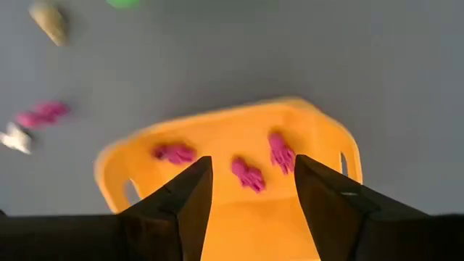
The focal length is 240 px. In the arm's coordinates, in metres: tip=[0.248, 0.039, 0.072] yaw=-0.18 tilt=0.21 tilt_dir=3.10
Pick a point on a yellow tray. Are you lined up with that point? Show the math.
Yellow tray: at (217, 130)
Going straight down, the gripper lands at: (265, 120)
Error right in the image ≈ -0.036 m
Error up in the image ≈ -0.011 m
Image right, in the arm's axes = (cos(yaw), sin(yaw)) = (cos(-0.18), sin(-0.18)) = (0.984, -0.179)
Image up, in the arm's axes = (-sin(yaw), cos(yaw)) = (0.179, 0.984)
Move = error right × image right + error up × image up = -0.036 × (0.984, -0.179) + (-0.011) × (0.179, 0.984) = (-0.037, -0.004) m
Target = tip + move = (0.248, 0.039) + (-0.037, -0.004) = (0.211, 0.035) m
Length of the move = √((-0.037)² + (-0.004)²) = 0.037 m
Lined up (within 0.02 m)? 0.037 ≥ 0.02, so no
